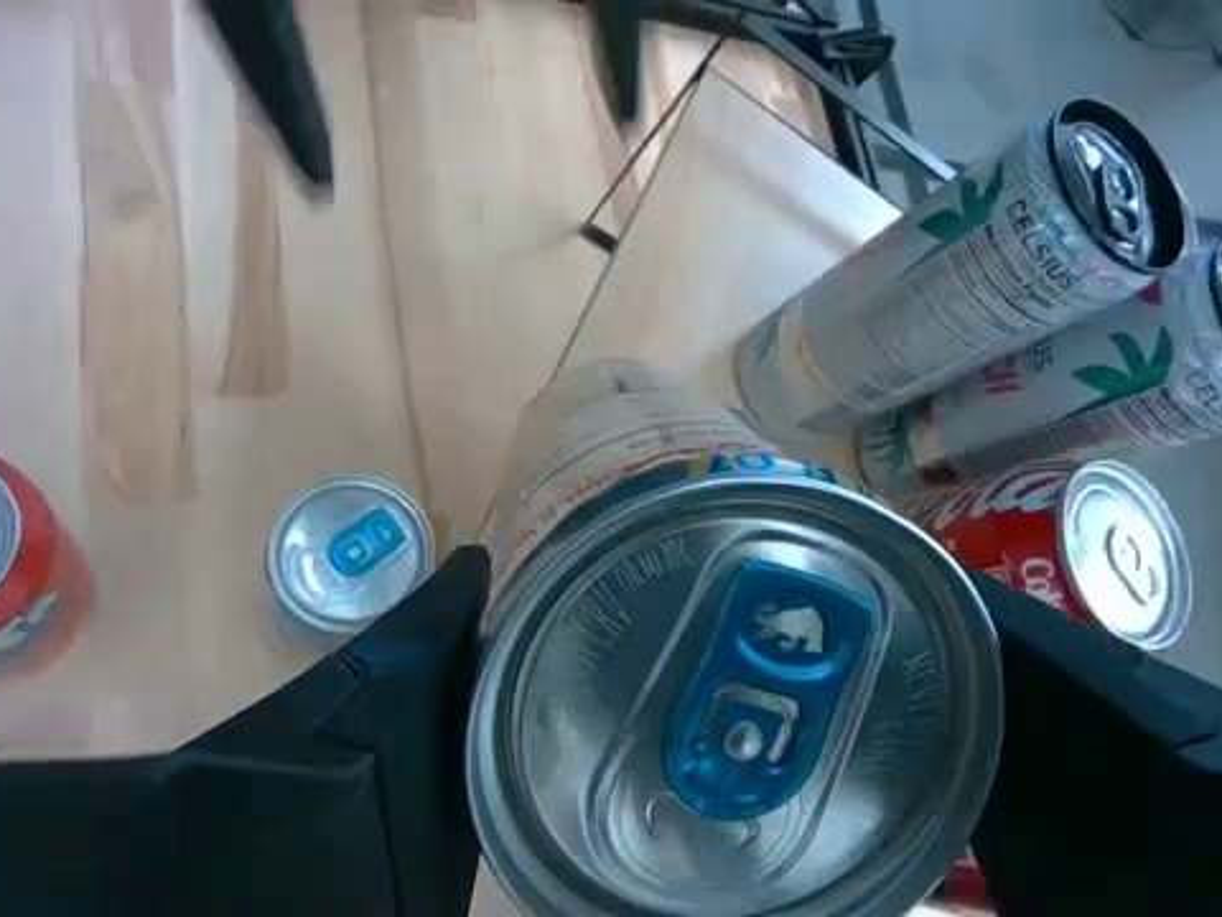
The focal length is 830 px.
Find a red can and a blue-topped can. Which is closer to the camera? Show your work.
Red can: pixel (1057, 526), depth ~ 22.2 cm
Blue-topped can: pixel (737, 722), depth ~ 7.4 cm
Compare the depths: 7.4 < 22.2
Answer: blue-topped can
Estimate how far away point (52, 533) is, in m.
0.256
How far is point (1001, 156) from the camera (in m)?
0.229
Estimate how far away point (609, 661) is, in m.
0.072
